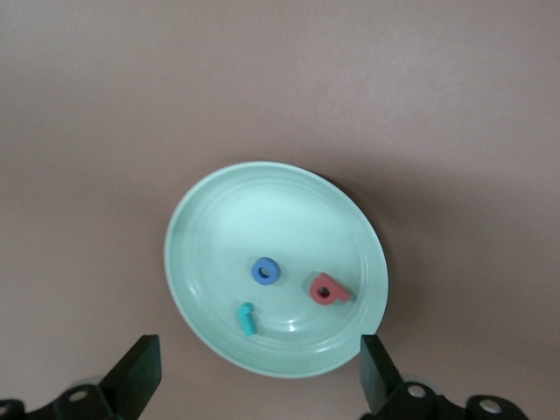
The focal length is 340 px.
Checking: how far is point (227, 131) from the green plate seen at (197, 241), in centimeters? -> 10.4 centimetres
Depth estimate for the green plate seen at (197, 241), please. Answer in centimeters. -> 31.7 centimetres
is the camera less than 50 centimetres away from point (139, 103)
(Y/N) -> Y
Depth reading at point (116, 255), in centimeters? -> 36.0 centimetres
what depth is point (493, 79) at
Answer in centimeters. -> 23.1 centimetres
